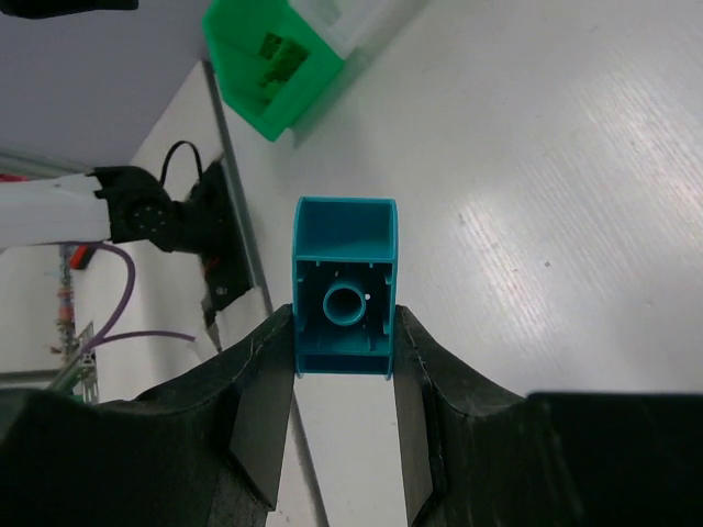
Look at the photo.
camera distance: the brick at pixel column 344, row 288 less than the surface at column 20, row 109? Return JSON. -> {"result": true}
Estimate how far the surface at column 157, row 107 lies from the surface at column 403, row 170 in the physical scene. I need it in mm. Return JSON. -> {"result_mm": 537}
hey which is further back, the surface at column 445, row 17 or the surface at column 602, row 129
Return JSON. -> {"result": "surface at column 445, row 17"}
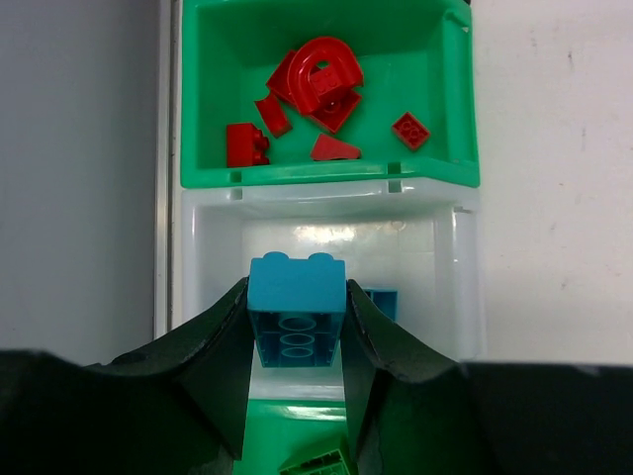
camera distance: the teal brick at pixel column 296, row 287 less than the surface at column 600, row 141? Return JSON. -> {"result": true}
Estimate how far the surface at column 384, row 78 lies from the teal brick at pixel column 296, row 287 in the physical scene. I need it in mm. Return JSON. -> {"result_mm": 218}
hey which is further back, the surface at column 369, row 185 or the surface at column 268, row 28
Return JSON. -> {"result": "surface at column 268, row 28"}
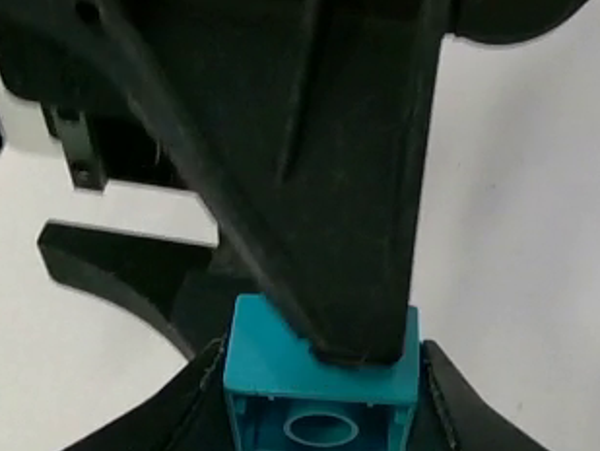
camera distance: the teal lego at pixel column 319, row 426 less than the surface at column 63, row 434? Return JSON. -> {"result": true}
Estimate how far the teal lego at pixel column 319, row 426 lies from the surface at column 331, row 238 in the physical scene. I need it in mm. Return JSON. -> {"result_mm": 36}
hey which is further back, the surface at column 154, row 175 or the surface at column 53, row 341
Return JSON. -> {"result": "surface at column 53, row 341"}
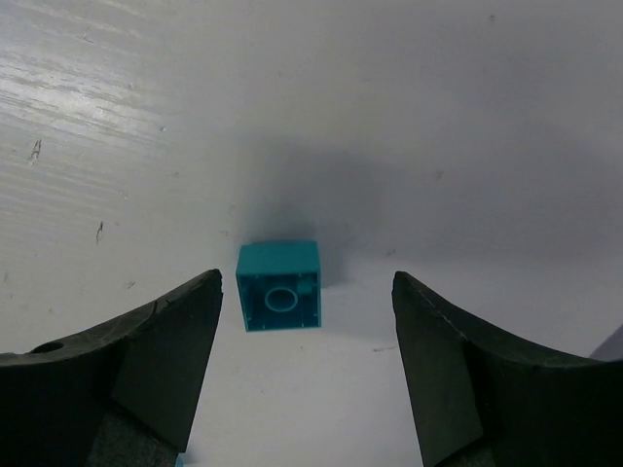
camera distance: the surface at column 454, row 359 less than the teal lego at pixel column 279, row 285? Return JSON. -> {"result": true}
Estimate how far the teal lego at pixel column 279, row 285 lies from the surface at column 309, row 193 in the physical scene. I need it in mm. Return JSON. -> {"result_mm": 38}
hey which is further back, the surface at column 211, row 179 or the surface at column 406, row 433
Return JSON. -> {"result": "surface at column 406, row 433"}
